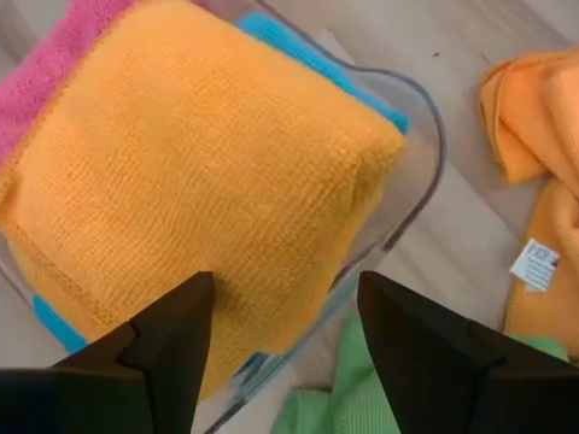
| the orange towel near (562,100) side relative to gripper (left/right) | Right |
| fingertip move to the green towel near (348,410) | 1.6 in to the right; 4.7 in down; 2.7 in forward |
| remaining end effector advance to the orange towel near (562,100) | 4.3 in |
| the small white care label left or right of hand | Right |
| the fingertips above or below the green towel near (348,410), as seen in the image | Above |
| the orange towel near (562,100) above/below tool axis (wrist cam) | 1.7 in up |
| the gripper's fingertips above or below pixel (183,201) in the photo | Below |
